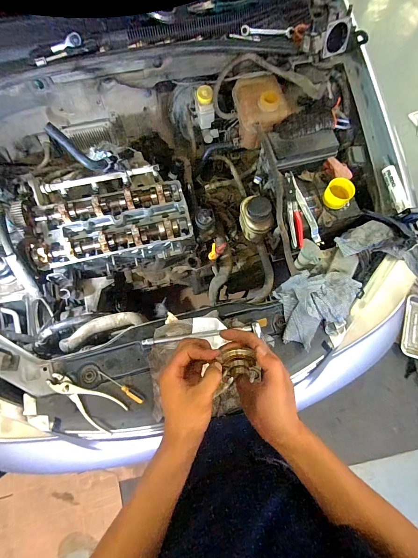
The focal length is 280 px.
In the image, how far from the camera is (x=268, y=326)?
0.714m

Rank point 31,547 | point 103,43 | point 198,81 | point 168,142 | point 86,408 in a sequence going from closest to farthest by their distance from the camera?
point 86,408, point 103,43, point 198,81, point 168,142, point 31,547

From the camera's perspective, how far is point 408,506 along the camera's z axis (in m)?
1.300

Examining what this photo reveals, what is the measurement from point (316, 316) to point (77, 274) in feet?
2.382

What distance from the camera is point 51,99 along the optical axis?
0.834 meters

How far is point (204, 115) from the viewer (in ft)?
2.953

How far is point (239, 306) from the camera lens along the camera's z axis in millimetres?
718

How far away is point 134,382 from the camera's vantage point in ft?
2.219

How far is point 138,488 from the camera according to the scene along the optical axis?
0.354 m

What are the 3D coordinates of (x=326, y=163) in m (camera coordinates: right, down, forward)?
(0.343, -0.339, 0.819)

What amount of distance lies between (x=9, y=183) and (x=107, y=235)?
0.419 m

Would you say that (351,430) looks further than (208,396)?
Yes

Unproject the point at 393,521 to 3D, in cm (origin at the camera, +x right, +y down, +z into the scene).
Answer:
(21.8, 28.6, 33.0)

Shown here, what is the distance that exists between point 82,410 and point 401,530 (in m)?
0.616

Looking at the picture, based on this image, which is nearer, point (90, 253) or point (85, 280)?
point (90, 253)

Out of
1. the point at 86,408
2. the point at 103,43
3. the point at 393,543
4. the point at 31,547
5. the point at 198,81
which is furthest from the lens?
the point at 31,547

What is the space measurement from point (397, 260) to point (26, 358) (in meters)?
0.964

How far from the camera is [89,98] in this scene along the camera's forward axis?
878 millimetres

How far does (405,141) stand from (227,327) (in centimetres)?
229.9

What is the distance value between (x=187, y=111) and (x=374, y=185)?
641mm

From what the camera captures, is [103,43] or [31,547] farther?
[31,547]

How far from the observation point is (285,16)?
823 mm

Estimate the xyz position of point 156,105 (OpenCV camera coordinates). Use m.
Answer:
(-0.183, -0.607, 0.979)
